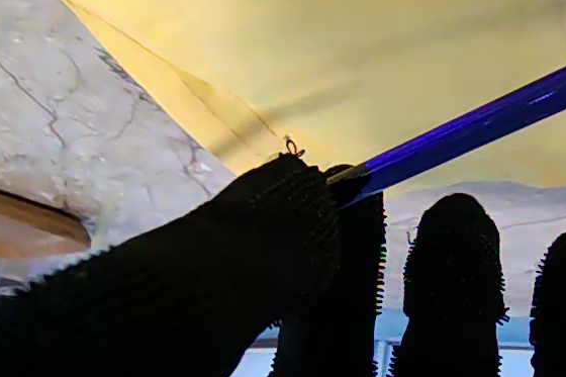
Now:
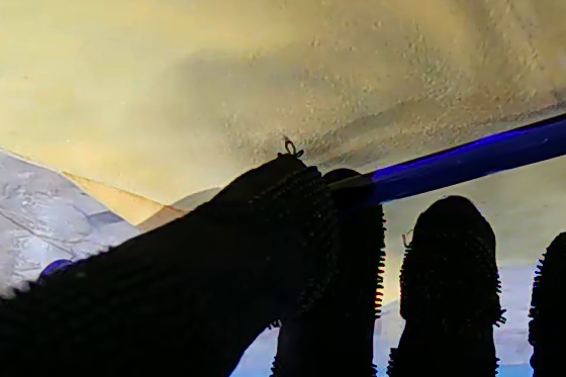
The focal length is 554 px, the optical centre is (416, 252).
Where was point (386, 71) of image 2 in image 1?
out of view
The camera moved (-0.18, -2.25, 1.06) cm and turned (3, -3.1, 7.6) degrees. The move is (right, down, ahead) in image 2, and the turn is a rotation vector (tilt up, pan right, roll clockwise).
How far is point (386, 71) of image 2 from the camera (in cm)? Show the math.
Same point in image 1: out of view, so can't triangulate
Estimated depth: about 8.9 cm
